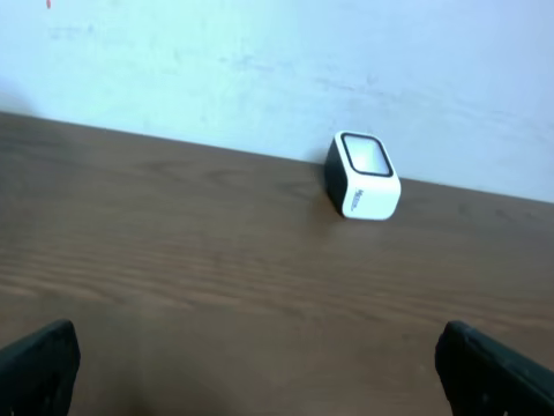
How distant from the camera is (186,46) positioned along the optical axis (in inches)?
20.96

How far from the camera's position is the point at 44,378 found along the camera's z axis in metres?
0.078

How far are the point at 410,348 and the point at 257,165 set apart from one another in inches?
13.84

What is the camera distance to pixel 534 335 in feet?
1.451

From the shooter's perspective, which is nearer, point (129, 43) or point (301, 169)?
point (129, 43)

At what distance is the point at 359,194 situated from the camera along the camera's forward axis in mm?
525

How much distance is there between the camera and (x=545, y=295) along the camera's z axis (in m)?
0.519

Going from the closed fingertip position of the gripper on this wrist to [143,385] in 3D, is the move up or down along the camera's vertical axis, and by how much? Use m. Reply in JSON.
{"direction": "down", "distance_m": 0.098}

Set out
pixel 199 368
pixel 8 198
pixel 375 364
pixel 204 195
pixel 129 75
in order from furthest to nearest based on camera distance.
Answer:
pixel 129 75
pixel 204 195
pixel 8 198
pixel 375 364
pixel 199 368

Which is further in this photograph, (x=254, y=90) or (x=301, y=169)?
(x=301, y=169)

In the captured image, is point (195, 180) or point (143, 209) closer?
point (143, 209)

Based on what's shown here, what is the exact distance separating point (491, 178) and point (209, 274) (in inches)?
24.66

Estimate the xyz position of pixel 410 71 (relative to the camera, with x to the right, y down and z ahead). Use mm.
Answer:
(211, -218, 606)

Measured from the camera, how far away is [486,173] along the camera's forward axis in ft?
2.445

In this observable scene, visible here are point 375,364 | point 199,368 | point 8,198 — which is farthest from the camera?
point 8,198

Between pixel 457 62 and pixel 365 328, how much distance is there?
0.467m

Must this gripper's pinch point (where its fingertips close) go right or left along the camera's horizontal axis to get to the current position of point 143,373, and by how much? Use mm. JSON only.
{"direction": "left", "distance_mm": 96}

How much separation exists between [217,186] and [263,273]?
0.171m

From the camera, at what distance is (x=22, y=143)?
48.5cm

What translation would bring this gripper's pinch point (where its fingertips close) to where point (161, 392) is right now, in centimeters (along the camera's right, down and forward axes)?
(-8.0, 10.2, 17.6)

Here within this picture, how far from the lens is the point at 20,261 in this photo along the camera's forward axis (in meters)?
0.330

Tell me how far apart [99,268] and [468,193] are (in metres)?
0.675

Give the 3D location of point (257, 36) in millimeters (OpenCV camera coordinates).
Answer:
(-28, -248, 541)

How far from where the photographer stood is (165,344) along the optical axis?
0.304m

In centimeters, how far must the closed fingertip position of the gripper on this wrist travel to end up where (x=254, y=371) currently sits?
23.5

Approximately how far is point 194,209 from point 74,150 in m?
0.199

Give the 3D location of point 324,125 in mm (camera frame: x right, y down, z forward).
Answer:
(79, -138, 635)
